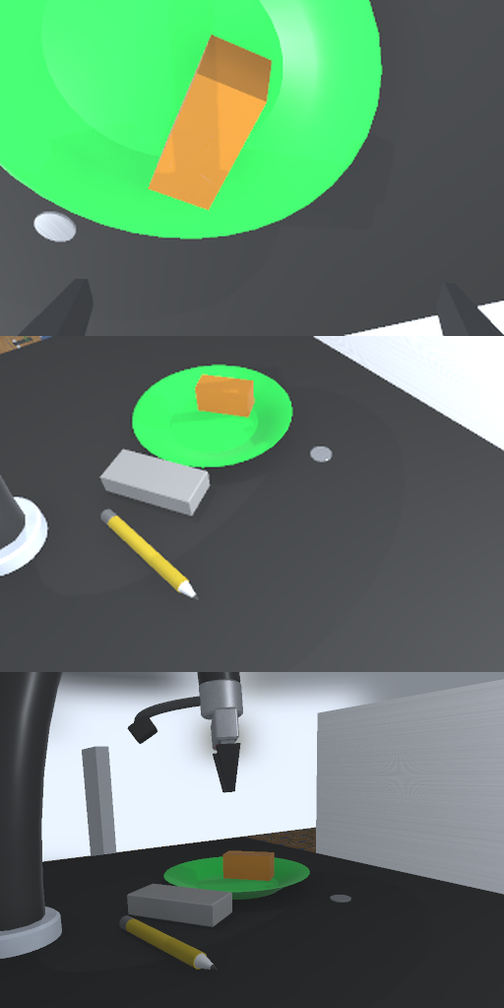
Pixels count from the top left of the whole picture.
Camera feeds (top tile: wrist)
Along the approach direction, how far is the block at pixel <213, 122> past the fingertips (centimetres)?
Roughly 9 centimetres ahead of the tips.
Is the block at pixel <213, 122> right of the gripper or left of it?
Confirmed: left.
